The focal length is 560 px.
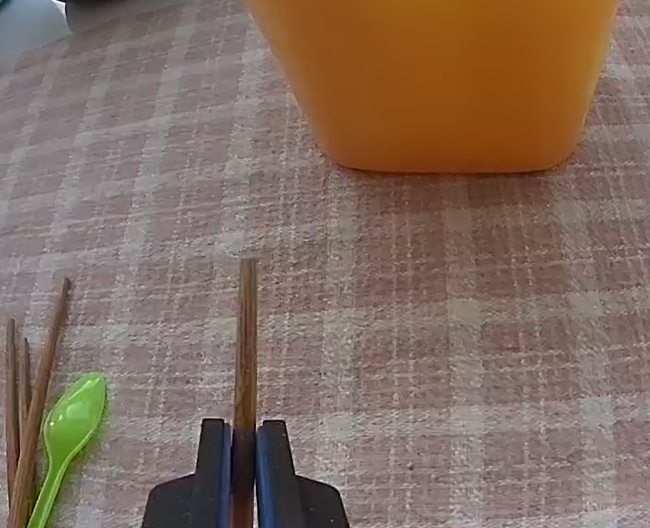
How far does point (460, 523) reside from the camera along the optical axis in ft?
0.555

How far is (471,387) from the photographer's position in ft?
0.625

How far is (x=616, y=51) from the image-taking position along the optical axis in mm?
246

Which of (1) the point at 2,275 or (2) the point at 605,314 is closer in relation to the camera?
(2) the point at 605,314

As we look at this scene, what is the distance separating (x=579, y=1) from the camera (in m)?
0.136

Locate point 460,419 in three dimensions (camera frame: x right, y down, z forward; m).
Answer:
(0.049, 0.053, 0.186)

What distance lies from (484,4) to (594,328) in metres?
0.120

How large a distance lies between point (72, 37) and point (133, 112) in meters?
0.121

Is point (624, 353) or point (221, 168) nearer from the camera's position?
point (624, 353)

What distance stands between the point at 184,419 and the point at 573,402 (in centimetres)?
14.6

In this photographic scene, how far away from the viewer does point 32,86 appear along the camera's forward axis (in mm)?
328

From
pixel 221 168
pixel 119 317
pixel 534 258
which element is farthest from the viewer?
pixel 221 168

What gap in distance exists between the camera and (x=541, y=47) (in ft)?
0.505

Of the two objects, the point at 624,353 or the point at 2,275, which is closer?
the point at 624,353

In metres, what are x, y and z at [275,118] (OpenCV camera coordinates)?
(-0.023, -0.071, 0.264)

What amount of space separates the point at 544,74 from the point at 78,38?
0.316 metres

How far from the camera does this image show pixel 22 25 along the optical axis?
0.378 meters

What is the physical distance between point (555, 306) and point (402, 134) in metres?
0.086

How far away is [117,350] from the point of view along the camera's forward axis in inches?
8.80

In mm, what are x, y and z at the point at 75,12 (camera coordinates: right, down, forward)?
(-183, -197, 365)

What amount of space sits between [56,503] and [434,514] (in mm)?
151

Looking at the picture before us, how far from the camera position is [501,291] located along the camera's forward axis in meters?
0.204

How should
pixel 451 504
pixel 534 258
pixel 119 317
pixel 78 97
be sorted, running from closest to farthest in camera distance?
pixel 451 504, pixel 534 258, pixel 119 317, pixel 78 97
